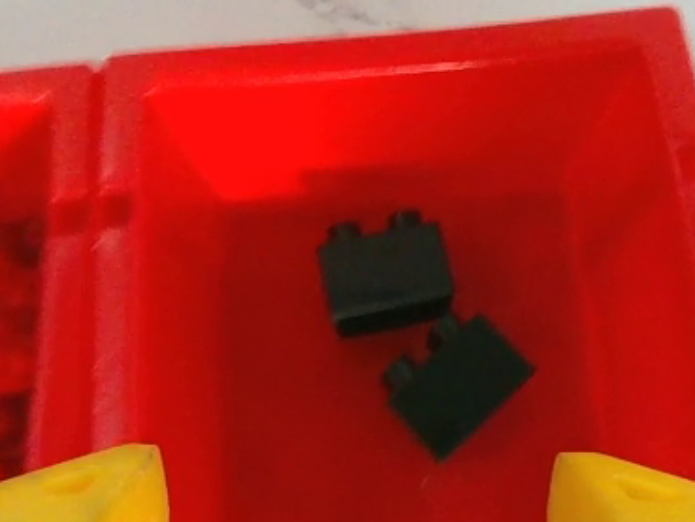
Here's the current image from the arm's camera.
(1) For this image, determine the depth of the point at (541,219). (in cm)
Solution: 21.0
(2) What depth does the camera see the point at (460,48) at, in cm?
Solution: 14.6
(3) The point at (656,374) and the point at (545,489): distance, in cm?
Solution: 5.4
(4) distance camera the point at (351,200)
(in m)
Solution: 0.211
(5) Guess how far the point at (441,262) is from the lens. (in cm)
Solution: 18.3
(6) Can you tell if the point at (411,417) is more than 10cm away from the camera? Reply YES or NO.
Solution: YES
